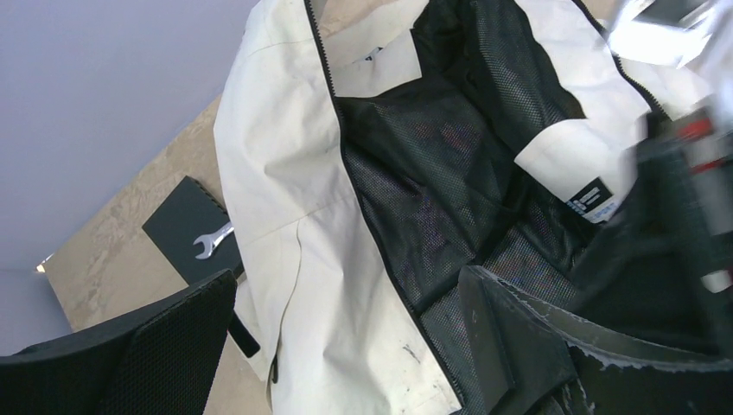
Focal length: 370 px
Question: How far does the hand need to go straight ahead to be even with the small spanner, in meters? Roughly is fine. Return JSON.
Answer: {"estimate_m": 0.22}

Question: Could you work out how far sideways the hand has to go to line up with the small spanner, in meters? Roughly is fine. Return JSON. Use signs: + is right.
Answer: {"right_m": -0.21}

